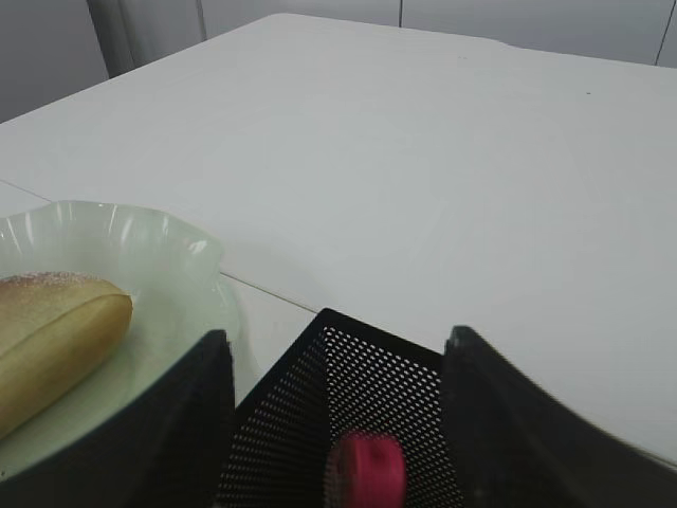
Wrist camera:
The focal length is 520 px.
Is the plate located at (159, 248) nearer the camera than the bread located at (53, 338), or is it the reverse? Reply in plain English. The nearer to the camera, of the plate located at (159, 248) and the bread located at (53, 338), is the bread.
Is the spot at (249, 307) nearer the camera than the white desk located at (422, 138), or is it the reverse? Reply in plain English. The nearer to the camera, of the spot at (249, 307) and the white desk located at (422, 138), is the spot at (249, 307).
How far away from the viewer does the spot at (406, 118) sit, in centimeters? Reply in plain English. Measured from the camera, the spot at (406, 118) is 57.7 cm away.
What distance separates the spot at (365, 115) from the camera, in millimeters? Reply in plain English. The estimated depth of the spot at (365, 115) from the camera is 587 mm.
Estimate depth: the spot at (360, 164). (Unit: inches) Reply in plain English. In this image, the depth of the spot at (360, 164) is roughly 19.6 in.
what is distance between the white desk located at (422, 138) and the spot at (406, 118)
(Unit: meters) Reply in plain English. The estimated distance from the spot at (406, 118) to the white desk located at (422, 138) is 0.051 m.
